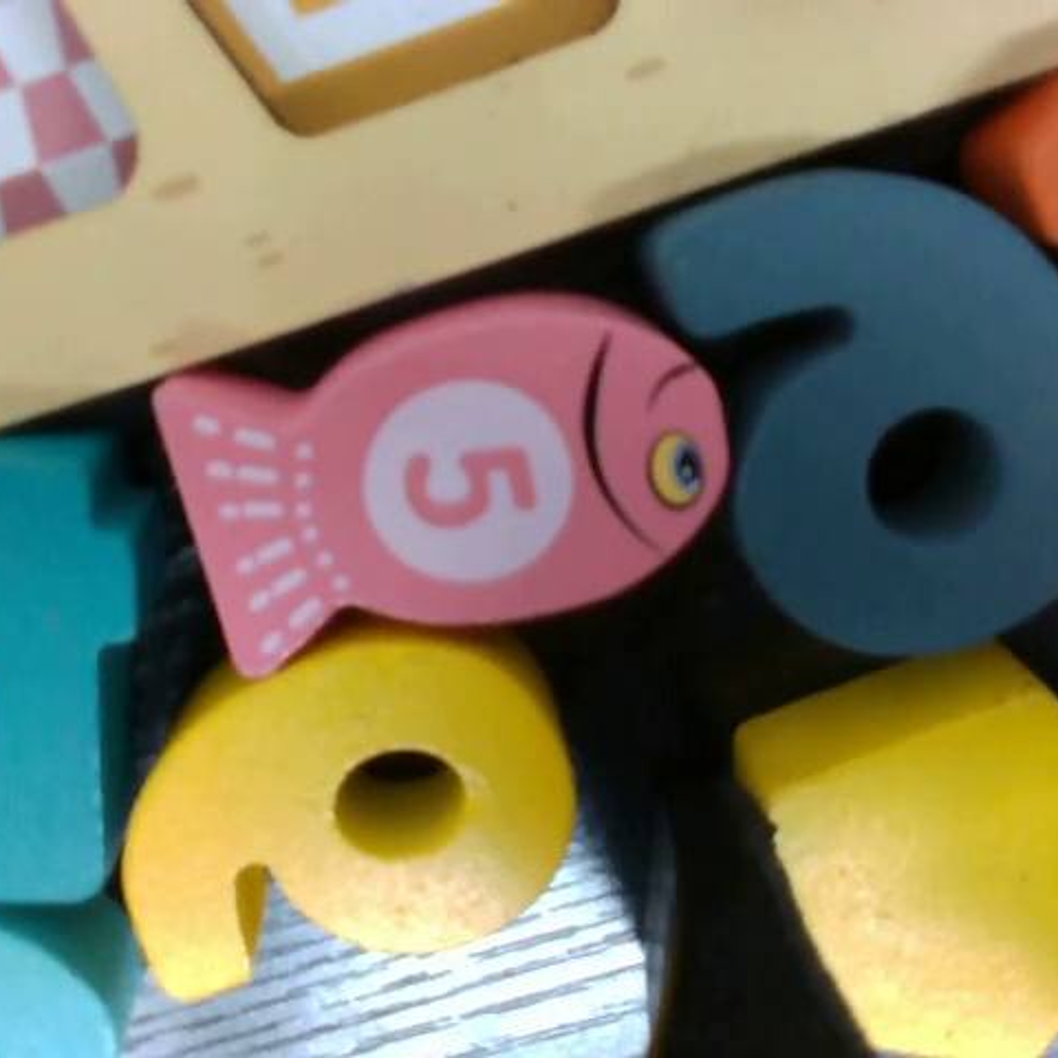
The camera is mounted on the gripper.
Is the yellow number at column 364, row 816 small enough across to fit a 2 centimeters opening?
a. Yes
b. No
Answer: b. No
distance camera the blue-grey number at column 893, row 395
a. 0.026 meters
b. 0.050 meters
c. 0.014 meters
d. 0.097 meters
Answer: d. 0.097 meters
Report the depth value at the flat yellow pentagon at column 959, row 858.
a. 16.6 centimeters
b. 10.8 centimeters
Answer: b. 10.8 centimeters
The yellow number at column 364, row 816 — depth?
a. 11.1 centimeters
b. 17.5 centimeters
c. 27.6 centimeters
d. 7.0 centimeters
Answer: a. 11.1 centimeters
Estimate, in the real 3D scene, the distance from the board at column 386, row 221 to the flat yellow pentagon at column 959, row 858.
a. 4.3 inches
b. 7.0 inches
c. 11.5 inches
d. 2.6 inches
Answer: d. 2.6 inches
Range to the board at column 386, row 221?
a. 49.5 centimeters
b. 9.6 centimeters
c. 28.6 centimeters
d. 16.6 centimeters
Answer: b. 9.6 centimeters
